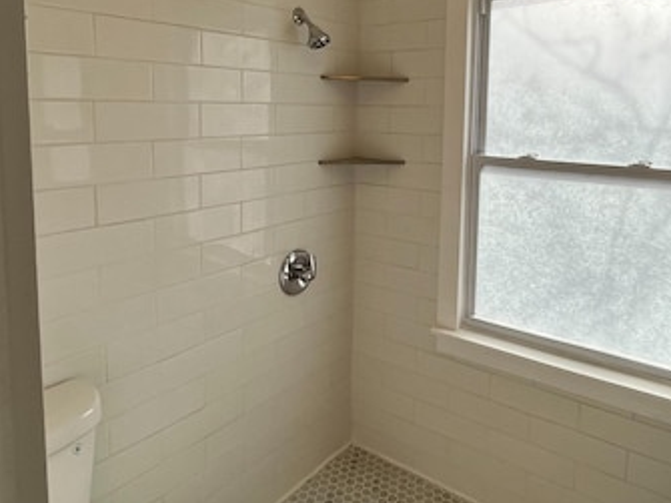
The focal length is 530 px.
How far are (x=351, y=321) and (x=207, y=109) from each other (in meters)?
1.21

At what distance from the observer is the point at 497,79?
74.6 inches

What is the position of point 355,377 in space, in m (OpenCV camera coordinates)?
(0.10, 0.55, 2.54)

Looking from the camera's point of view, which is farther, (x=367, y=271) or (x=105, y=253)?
(x=367, y=271)

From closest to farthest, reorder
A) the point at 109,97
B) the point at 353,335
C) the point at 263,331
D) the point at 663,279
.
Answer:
the point at 109,97 < the point at 663,279 < the point at 263,331 < the point at 353,335

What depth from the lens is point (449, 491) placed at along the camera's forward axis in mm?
2323

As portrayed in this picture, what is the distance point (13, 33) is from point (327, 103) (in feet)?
6.03

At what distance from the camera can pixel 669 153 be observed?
161 cm

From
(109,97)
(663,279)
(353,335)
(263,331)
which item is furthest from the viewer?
(353,335)

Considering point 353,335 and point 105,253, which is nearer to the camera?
point 105,253

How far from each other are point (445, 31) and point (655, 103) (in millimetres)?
764

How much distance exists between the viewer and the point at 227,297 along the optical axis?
1892 millimetres

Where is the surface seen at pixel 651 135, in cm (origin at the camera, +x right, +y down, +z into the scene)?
(103, -38, 163)

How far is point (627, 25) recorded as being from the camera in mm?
1591

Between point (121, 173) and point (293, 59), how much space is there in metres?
0.77

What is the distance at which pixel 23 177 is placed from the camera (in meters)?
0.33

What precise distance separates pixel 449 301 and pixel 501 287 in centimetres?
21

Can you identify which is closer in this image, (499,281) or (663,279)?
(663,279)

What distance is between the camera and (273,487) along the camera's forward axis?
2.26 meters

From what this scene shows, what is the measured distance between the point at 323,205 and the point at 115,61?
3.28 feet

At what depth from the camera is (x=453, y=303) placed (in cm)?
211

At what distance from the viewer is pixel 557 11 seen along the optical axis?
1.72 m

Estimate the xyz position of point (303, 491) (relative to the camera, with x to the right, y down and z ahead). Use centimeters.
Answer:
(-12, 95, 235)
